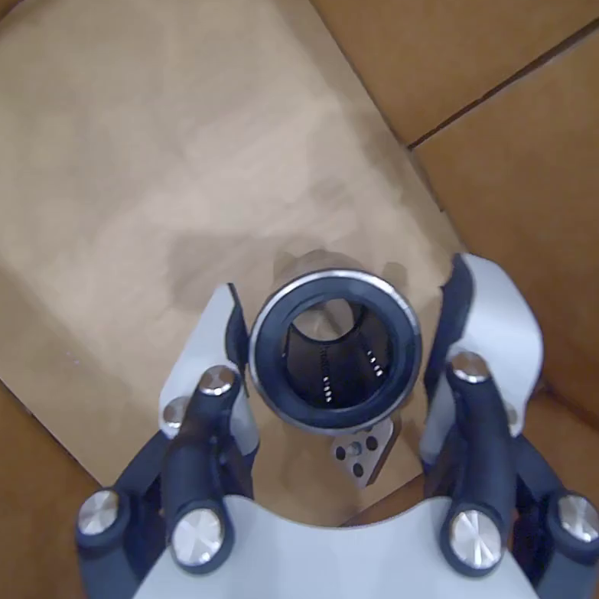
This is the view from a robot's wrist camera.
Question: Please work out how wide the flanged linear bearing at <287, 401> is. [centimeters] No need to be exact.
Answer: 5 centimeters

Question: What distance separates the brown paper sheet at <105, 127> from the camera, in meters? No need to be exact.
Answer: 0.15 meters

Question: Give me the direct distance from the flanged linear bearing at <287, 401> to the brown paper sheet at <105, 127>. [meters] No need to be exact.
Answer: 0.14 meters

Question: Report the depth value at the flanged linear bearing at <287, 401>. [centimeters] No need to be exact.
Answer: 10 centimeters

